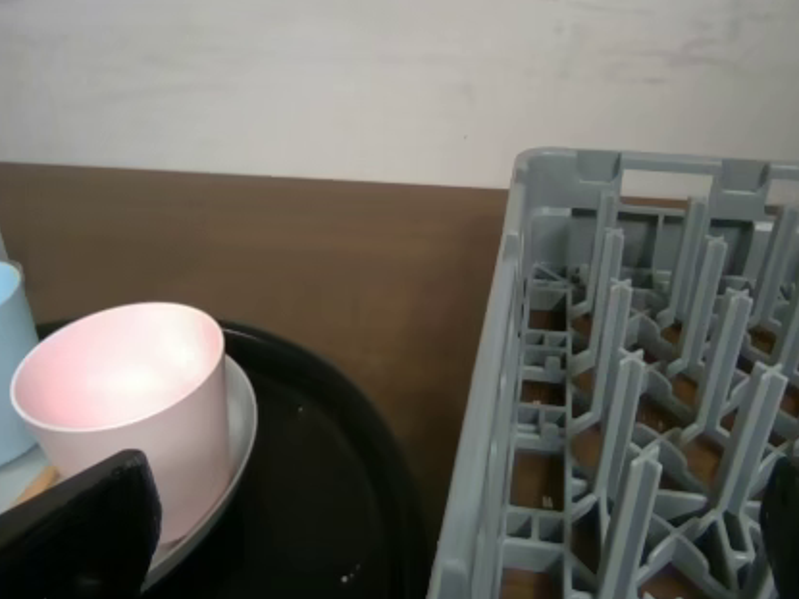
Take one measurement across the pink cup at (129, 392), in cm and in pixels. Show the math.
Physical size ~ 8.7 cm
Endpoints: (48, 339), (228, 457)
Size in the image = sqrt((228 - 48)**2 + (457 - 339)**2) = 215 px
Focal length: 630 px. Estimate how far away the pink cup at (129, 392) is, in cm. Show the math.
Depth = focal length * physical size / size in the image = 630 * 8.7 / 215 = 25.5 cm
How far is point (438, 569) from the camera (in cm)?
15.6
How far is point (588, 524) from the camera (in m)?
0.266
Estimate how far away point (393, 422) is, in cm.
34.5
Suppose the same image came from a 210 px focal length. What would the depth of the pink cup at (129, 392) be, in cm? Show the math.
Depth = focal length * physical size / size in the image = 210 * 8.7 / 215 = 8.5 cm
